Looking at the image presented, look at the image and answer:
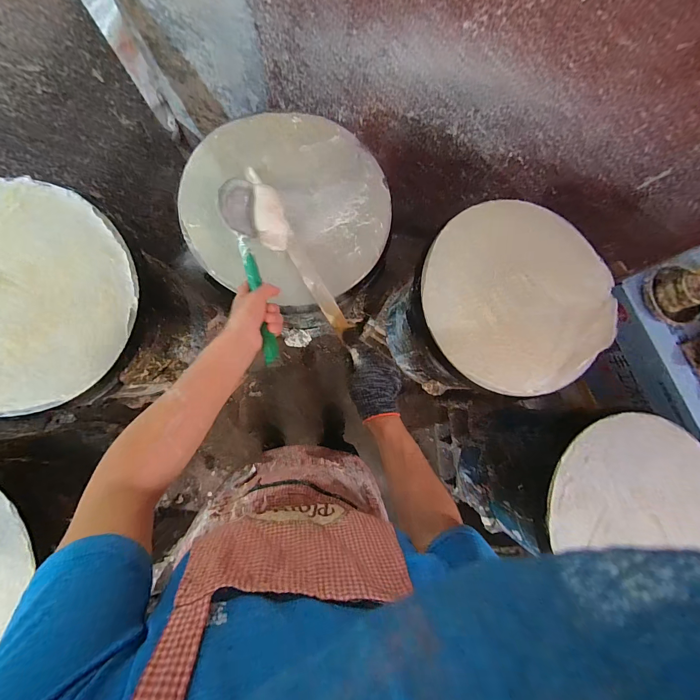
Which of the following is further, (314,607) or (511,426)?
(511,426)

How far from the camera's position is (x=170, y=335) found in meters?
0.733

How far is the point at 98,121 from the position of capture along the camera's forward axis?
84.0cm

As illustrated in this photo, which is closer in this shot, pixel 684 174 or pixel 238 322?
pixel 238 322

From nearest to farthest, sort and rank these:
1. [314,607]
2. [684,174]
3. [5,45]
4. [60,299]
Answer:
1. [314,607]
2. [60,299]
3. [5,45]
4. [684,174]

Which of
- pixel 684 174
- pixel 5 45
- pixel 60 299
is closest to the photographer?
pixel 60 299

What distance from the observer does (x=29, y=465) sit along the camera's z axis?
60.5cm

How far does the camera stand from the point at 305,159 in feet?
2.047

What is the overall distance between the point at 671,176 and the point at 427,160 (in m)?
0.678

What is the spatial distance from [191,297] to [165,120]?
675 millimetres

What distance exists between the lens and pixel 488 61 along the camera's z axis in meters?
0.702

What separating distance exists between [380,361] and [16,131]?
937mm

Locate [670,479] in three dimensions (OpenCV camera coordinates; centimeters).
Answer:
(62.1, 25.2, 63.5)

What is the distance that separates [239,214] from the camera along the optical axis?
55.3 centimetres

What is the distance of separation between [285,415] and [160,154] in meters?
1.022

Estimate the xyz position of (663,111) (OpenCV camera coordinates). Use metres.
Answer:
(0.713, -0.544, 0.746)

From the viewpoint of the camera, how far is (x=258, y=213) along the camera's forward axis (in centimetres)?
56.2

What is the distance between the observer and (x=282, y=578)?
270mm

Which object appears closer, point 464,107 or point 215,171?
point 215,171

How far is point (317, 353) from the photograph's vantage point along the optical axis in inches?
55.03

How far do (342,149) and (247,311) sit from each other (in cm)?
42.9

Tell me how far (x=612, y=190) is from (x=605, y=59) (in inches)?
19.04

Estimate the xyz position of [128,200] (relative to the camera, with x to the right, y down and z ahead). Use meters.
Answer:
(-0.698, -0.472, 1.034)
